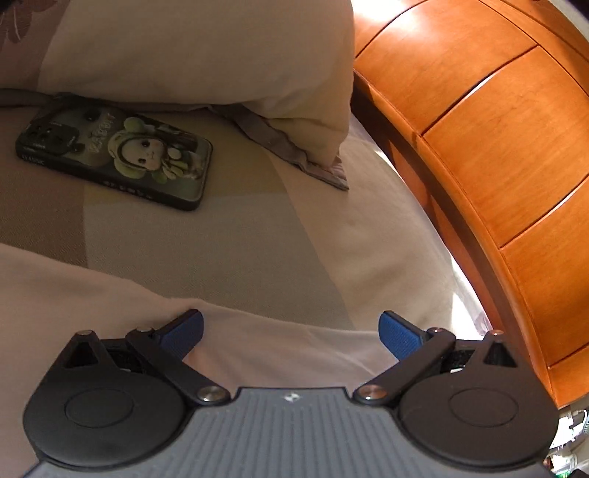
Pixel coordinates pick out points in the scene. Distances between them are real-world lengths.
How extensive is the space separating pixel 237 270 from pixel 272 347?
0.056 m

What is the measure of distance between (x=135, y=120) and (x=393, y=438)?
0.796 ft

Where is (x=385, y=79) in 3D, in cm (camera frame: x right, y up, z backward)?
(20.9, 37.6, -49.9)

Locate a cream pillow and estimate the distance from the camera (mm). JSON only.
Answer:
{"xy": [206, 55], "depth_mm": 169}

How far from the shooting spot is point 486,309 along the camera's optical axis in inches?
15.77

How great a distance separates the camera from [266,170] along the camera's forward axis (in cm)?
25.8

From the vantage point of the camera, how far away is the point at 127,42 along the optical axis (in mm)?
129

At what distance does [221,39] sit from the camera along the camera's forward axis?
6.42 inches

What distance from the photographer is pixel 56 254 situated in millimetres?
109

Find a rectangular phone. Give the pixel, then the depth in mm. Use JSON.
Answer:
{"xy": [117, 154], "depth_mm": 156}

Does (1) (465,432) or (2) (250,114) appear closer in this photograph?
(1) (465,432)

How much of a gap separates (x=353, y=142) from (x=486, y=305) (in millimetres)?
382

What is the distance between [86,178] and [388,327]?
204 millimetres

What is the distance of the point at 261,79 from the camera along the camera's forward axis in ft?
0.677

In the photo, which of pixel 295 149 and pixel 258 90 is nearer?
pixel 258 90

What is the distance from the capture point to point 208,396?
2.34 inches

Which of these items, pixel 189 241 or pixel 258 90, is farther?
pixel 258 90

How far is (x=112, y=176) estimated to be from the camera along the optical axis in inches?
5.87

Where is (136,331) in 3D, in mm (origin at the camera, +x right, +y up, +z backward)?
(-58, -31, -87)
